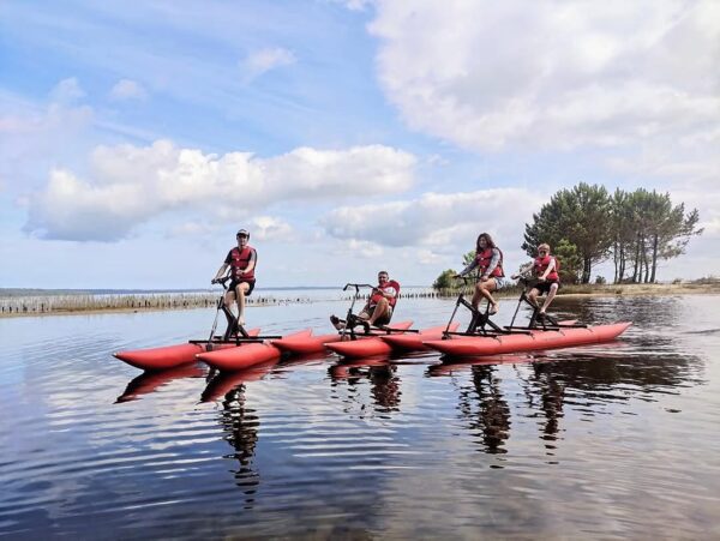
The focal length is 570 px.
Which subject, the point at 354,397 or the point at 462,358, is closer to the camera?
the point at 354,397

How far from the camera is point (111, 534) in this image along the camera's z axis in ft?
17.3

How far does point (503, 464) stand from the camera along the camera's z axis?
6.84 meters

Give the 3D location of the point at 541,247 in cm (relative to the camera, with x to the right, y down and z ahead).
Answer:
(582, -73, 1841)

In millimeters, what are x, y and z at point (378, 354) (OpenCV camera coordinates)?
(550, 2482, 16984)

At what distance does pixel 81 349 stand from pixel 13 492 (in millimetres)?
16649

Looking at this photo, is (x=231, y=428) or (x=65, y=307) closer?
(x=231, y=428)

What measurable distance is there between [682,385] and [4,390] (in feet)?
48.6

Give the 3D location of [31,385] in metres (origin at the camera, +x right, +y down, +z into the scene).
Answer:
(-7.87, 2.76, 13.79)

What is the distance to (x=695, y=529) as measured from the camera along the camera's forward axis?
5.05 metres

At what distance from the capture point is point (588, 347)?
18266 millimetres

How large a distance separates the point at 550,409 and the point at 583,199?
73124mm

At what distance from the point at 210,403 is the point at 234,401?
0.45 meters

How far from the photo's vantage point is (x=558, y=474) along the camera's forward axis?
6.49 metres

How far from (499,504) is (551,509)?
487 mm

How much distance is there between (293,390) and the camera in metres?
12.0

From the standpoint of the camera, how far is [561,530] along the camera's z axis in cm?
511

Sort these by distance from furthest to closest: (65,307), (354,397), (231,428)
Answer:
(65,307), (354,397), (231,428)

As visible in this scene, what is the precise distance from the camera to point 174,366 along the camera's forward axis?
15617 millimetres

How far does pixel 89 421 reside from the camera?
32.4 ft

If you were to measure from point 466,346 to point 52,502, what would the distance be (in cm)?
1126

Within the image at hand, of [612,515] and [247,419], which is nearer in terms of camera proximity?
[612,515]

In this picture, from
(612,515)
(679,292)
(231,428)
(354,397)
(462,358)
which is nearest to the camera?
(612,515)
